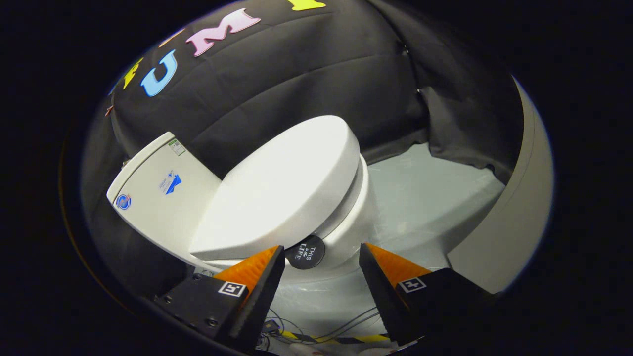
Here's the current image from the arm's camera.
Question: Find the distance between the black cloth wall at pixel [297, 74] and pixel [215, 165]. Roughly is fine.
Answer: 687 mm

Question: which of pixel [264, 86] and pixel [215, 165] does the camera see from farther away
Answer: Pixel [215, 165]

Question: Checking: how far is the black cloth wall at pixel [297, 74] from my camera right now? Roughly is fine.
Answer: 526 mm

Question: quick q: pixel [256, 133] under 1000 mm from the cam?
Answer: Yes

